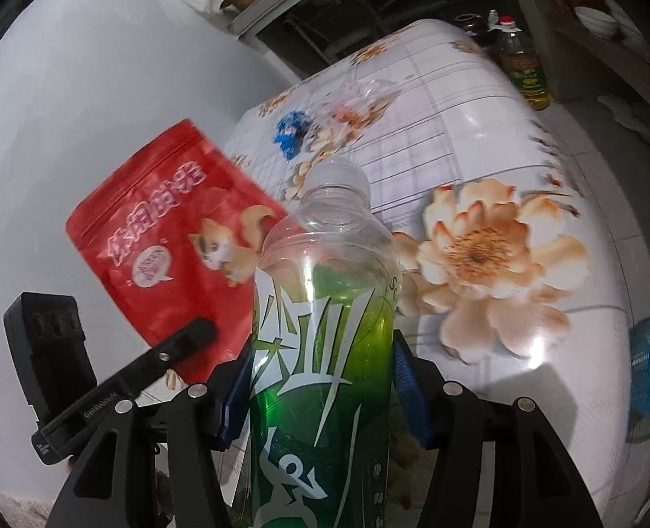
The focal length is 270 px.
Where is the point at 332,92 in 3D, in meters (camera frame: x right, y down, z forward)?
(0.013, -0.290, 0.382)

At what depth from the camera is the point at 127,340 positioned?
372mm

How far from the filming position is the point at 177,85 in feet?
1.744

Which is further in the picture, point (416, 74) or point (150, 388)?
point (150, 388)

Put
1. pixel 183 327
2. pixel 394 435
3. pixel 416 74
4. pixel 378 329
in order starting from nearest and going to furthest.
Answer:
pixel 378 329, pixel 394 435, pixel 183 327, pixel 416 74

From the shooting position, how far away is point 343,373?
0.274ft

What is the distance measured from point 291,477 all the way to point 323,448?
0.015 meters

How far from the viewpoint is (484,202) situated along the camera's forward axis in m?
0.142

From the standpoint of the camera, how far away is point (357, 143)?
26.0 centimetres

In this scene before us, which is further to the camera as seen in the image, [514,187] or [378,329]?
[514,187]

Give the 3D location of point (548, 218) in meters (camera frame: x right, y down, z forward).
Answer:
(0.127, -0.028, 0.110)

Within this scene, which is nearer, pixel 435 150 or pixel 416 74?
pixel 435 150

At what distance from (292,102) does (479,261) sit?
52.3 centimetres

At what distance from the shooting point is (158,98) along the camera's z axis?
485mm

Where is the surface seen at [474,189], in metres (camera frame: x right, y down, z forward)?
(0.098, -0.050, 0.150)

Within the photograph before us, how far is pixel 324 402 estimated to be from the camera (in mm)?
79

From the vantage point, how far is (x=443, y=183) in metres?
0.170

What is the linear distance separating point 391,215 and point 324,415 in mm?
149

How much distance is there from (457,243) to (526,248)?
4.3cm

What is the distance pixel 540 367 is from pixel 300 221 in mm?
132

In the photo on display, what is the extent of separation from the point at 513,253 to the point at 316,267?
0.107 meters

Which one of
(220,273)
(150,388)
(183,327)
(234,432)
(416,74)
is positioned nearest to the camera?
(234,432)

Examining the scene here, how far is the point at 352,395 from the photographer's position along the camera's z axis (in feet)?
0.267
